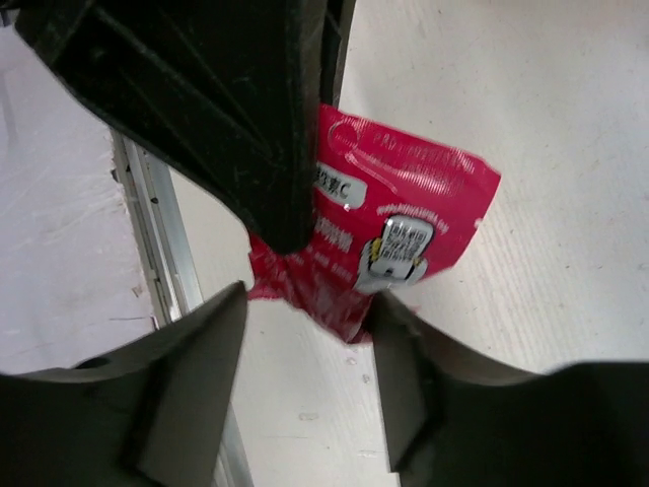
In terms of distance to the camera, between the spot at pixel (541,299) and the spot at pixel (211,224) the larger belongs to the spot at pixel (211,224).
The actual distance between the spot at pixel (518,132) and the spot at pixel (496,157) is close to 2 centimetres.
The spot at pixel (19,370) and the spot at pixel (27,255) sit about 11 centimetres from each other.
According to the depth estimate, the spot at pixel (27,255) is 35 centimetres from the camera.
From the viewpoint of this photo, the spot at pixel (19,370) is 36 centimetres away.
